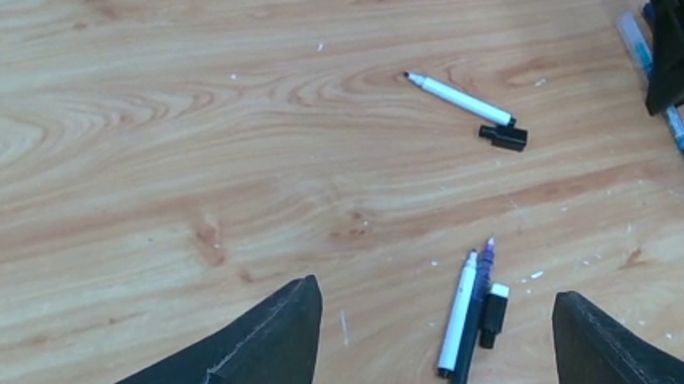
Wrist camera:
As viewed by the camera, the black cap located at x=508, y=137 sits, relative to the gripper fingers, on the right.
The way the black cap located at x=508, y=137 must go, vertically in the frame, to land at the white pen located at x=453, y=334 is down.
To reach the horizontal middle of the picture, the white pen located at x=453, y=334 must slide left.
